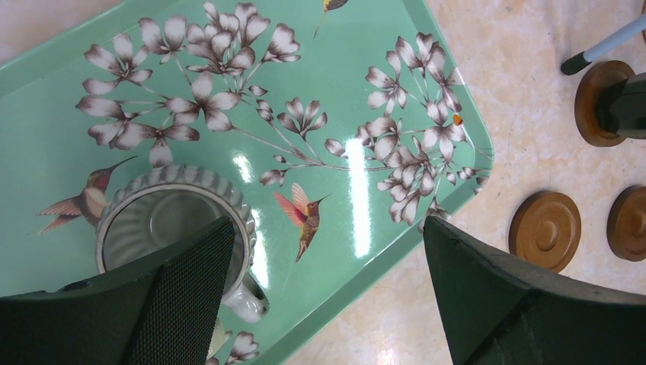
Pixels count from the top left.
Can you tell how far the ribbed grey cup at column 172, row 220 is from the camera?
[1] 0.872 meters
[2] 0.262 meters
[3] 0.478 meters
2
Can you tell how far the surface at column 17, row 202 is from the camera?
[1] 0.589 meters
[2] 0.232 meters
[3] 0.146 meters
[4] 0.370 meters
2
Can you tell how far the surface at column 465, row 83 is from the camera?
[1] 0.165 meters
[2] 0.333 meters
2
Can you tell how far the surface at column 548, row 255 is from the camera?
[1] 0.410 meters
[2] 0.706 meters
1
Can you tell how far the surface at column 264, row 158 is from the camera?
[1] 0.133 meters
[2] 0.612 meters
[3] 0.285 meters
3
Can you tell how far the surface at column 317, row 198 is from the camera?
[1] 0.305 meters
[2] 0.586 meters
1
